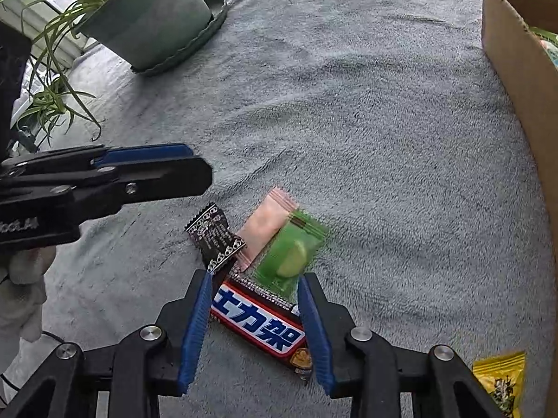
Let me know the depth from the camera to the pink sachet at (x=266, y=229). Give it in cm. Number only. 15.9
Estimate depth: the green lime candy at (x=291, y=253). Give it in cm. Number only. 14.7
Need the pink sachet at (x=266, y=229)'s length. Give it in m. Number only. 0.046
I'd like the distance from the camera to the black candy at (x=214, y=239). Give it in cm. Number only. 16.8
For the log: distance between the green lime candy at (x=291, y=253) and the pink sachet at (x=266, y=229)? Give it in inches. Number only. 0.8
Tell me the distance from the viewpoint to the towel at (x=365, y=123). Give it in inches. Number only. 6.2
